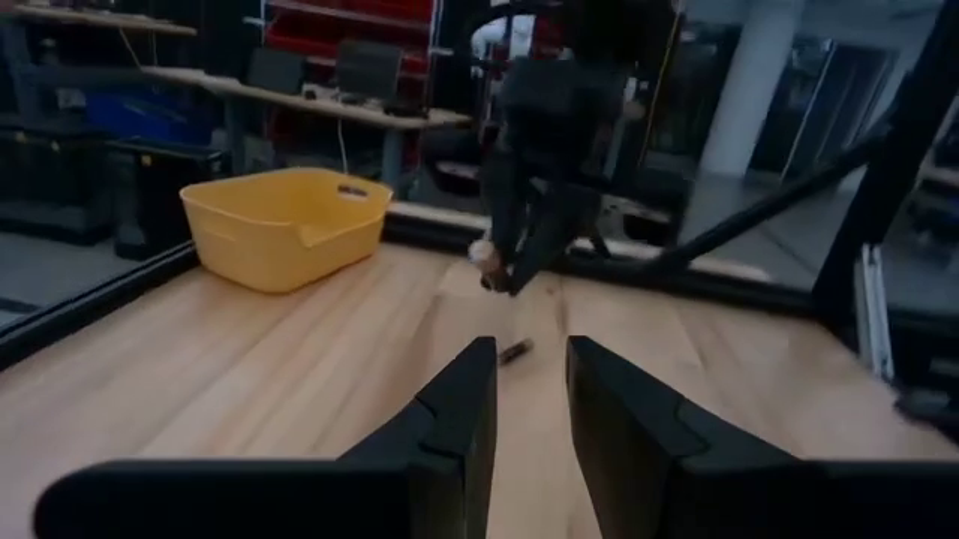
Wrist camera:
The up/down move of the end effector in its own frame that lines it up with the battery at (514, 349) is 16.1 centimeters down.
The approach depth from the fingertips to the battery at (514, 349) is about 29.7 centimeters.
